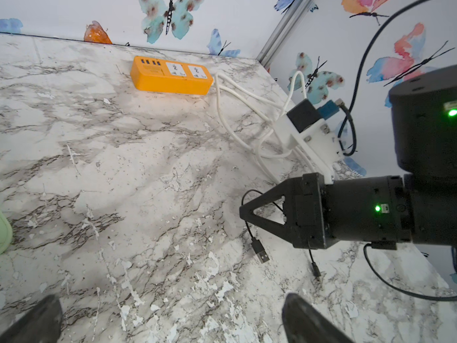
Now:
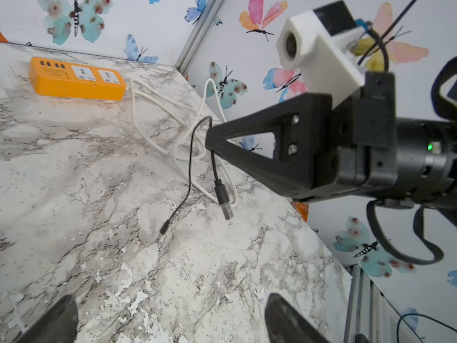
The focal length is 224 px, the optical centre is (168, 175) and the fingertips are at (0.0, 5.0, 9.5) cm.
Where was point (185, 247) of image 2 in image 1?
[269, 247]
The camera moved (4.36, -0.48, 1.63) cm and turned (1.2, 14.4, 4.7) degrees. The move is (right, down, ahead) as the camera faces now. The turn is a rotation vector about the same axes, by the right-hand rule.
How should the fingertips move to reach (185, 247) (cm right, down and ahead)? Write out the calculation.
Match in image 1: (269, 247)
Lens distortion: small
With the camera's turn undone = (269, 247) rotated by (-1.2, -14.4, -4.7) degrees = (213, 241)
Parallax in x = 213 − 185 = 28 px
Pixels from centre = 213 − 168 = 45 px
Depth = (focal length × move right − pixels from centre × move ahead) / parallax = (224 × 4.36 − 45 × 1.63) / 28 = (976.64 − 73.35) / 28 = 903.29 / 28 = 32.3 cm
Right of the camera ≈ 2.5 cm
Down from the camera ≈ 9.7 cm
Offset = (right, down, depth) − fingertips = (2.5, 9.7, 32.3) − (0.0, 5.0, 9.5) = (2.5, 4.7, 22.8) cm
Between the fingers? no
